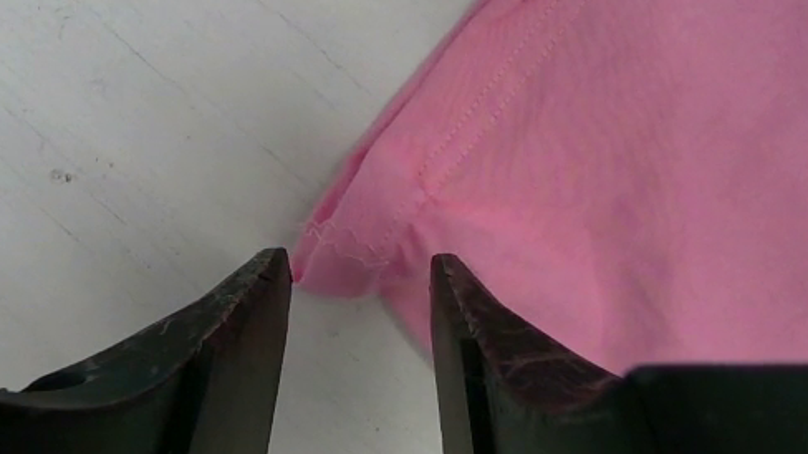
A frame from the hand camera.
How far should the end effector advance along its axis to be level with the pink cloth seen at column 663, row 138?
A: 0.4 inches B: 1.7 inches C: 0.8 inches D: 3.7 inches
B
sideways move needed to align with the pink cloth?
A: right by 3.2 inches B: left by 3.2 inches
A
